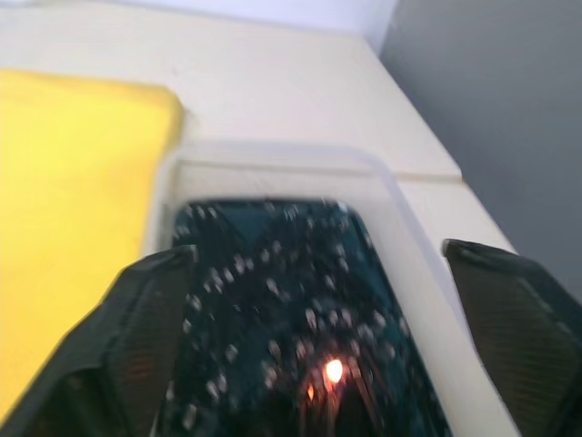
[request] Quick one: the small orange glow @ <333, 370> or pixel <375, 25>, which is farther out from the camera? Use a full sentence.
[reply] Checking pixel <375, 25> against the small orange glow @ <333, 370>, the farther from the camera turns out to be pixel <375, 25>.
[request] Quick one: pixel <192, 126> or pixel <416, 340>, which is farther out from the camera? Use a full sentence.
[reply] Checking pixel <416, 340> against pixel <192, 126>, the farther from the camera turns out to be pixel <192, 126>.
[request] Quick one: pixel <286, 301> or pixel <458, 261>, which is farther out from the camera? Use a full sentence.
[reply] Checking pixel <458, 261> against pixel <286, 301>, the farther from the camera turns out to be pixel <286, 301>.
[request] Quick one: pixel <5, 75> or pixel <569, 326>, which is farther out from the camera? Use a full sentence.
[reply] Checking pixel <569, 326> against pixel <5, 75>, the farther from the camera turns out to be pixel <5, 75>.
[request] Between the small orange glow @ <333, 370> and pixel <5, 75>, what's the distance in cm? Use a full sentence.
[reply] The vector from the small orange glow @ <333, 370> to pixel <5, 75> has a length of 36.6 cm.
